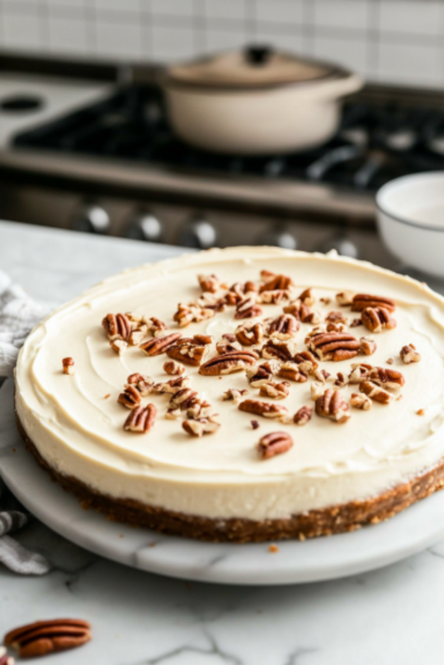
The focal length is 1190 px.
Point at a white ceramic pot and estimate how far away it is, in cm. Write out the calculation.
Position in the image: (256, 102)
Endpoints: (167, 104), (361, 85)
Size in the image = √((361 − 167)² + (104 − 85)²) = 195 px
Real size ≈ 26.8 cm
Depth = focal length × real size ÷ size in the image = 1190 × 26.8 ÷ 195 = 163.5 cm
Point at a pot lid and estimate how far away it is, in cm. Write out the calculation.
Position in the image: (249, 70)
Endpoints: (167, 73), (347, 73)
Size in the image = 347 − 167 = 180 px
Real size ≈ 25.2 cm
Depth = focal length × real size ÷ size in the image = 1190 × 25.2 ÷ 180 = 166.6 cm
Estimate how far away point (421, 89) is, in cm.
184.7
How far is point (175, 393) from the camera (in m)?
1.019
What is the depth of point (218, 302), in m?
1.134
